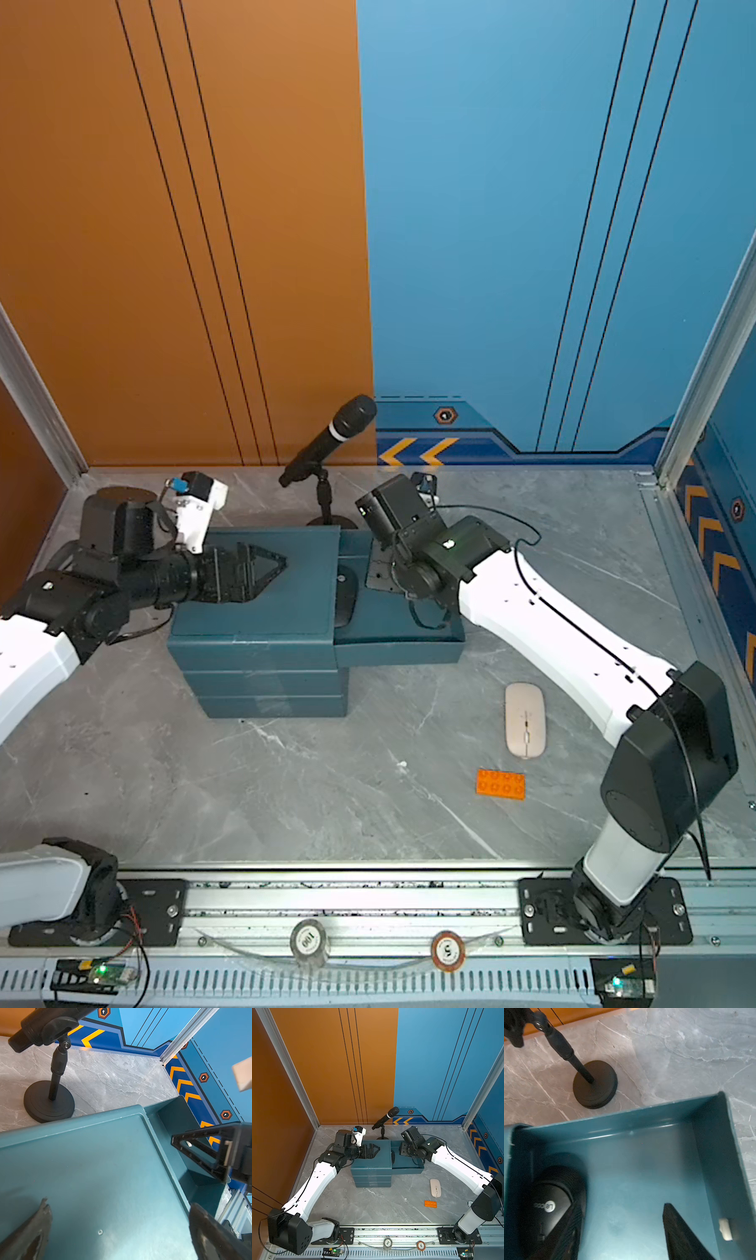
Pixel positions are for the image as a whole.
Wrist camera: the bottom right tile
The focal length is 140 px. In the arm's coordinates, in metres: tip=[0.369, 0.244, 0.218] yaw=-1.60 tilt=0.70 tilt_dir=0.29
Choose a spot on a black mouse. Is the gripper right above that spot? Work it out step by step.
Black mouse: pixel (552, 1195)
Where the gripper would land: (642, 1191)
Gap right in the image ≈ -0.079 m
Gap up in the image ≈ 0.001 m
Image right, in the arm's axes = (cos(yaw), sin(yaw)) = (cos(-1.60), sin(-1.60)) = (-0.029, -1.000)
Image up, in the arm's axes = (-sin(yaw), cos(yaw)) = (1.000, -0.029)
Move = gap right * image right + gap up * image up = -0.079 * (-0.029, -1.000) + 0.001 * (1.000, -0.029) = (0.003, 0.079) m
Goal = tip + move = (0.369, 0.244) + (0.003, 0.079) = (0.372, 0.323) m
Length of the move = sqrt(0.003^2 + 0.079^2) = 0.079 m
Lined up (within 0.02 m)? 0.079 >= 0.02, so no
